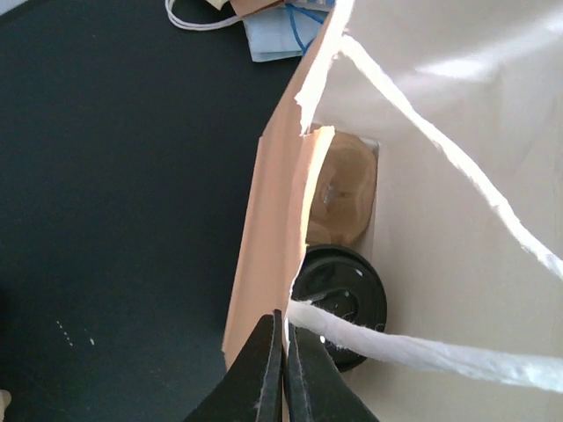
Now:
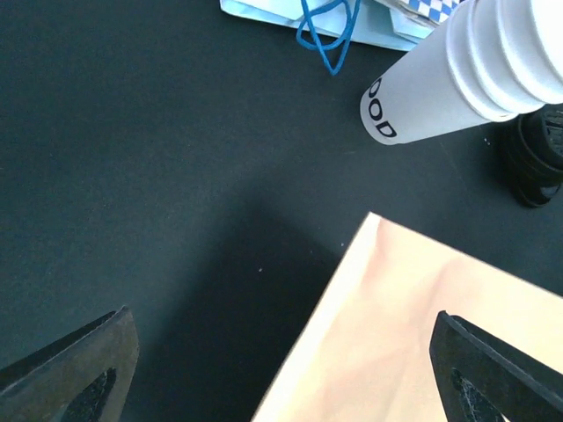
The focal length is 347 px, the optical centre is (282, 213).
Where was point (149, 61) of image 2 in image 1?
[216, 104]
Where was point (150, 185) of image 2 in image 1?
[227, 173]
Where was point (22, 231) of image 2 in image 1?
[166, 209]
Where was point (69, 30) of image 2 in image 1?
[173, 101]
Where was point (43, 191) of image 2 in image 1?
[173, 186]
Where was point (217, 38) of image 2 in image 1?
[253, 78]
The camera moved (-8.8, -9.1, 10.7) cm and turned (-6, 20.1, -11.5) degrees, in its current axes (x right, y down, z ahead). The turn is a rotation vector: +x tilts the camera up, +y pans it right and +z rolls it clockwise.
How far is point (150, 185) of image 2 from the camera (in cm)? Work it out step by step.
Match in image 1: (227, 173)
Lens distortion: small
Without the rotation = (227, 173) rotated by (6, -20.1, 11.5) degrees = (102, 103)
Shift in y = 103 - 185 = -82 px
Pixels from centre = 103 - 213 = -110 px
Depth = (focal length · move down - pixels from centre · move ahead) / shift = (347 · (-9.1) - (-110) · 10.7) / (-82) = (-3157.7 - (-1177)) / (-82) = -1980.7 / (-82) = 24.2 cm
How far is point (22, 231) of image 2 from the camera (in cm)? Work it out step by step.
Match in image 1: (166, 209)
Lens distortion: small
Without the rotation = (166, 209) rotated by (6, -20.1, 11.5) degrees = (12, 125)
Shift in y = 125 - 231 = -106 px
Pixels from centre = 125 - 213 = -88 px
Depth = (focal length · move down - pixels from centre · move ahead) / shift = (347 · (-9.1) - (-88) · 10.7) / (-106) = (-3157.7 - (-941.6)) / (-106) = -2216.1 / (-106) = 20.9 cm
